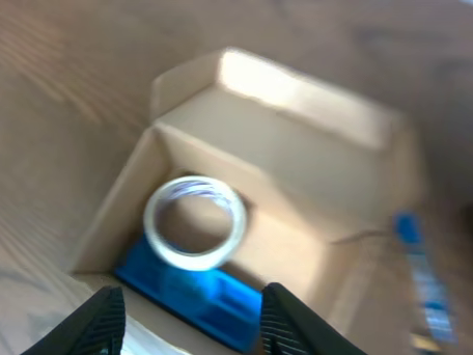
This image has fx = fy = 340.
Prompt: How far is it, along the gripper's heading, from the fingertips to the tape roll at x=189, y=186?
(A) 101 cm (B) 12 cm (C) 49 cm (D) 24 cm
Response: D

Prompt: How close are the fingertips to the blue plastic block at x=203, y=296, distance-wise?
(A) 48 cm (B) 23 cm
Response: B

